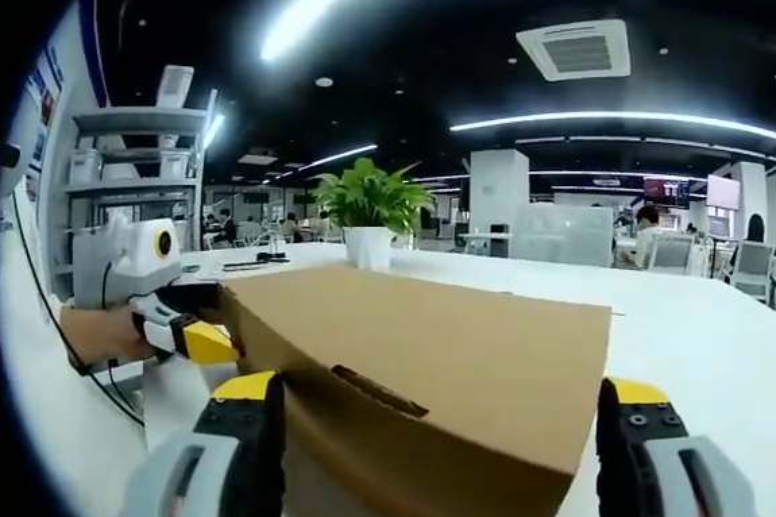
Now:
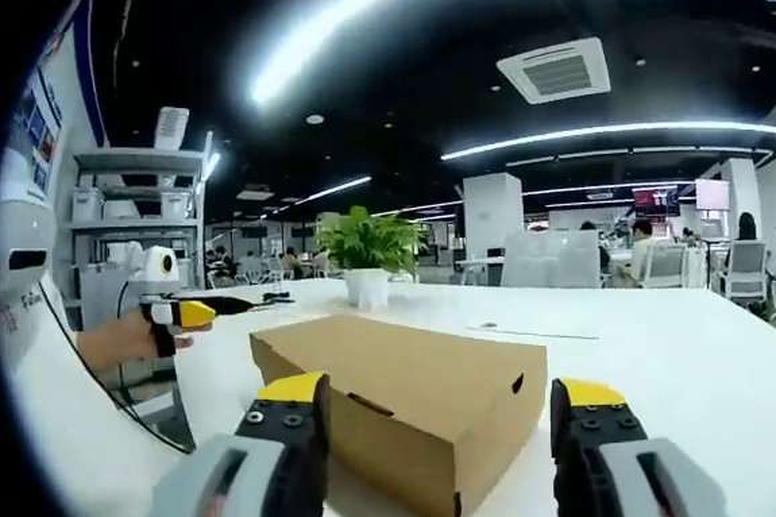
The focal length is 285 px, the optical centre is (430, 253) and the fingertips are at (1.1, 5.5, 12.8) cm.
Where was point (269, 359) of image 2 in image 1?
[250, 325]
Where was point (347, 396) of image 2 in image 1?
[332, 371]
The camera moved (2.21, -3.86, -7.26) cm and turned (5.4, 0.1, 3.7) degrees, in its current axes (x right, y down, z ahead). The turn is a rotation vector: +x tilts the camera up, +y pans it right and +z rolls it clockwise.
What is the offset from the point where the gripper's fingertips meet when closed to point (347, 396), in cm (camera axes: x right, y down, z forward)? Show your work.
Same point in image 1: (332, 371)
Lens distortion: too large to triangulate
Depth ~ 16.1 cm
Right of the camera ~ -5.4 cm
Down from the camera ~ 9.2 cm
Offset = (right, down, depth) - fingertips = (-5.4, 9.2, 16.1) - (1.1, 5.5, 12.8) = (-6.5, 3.7, 3.3) cm
Between the fingers? no
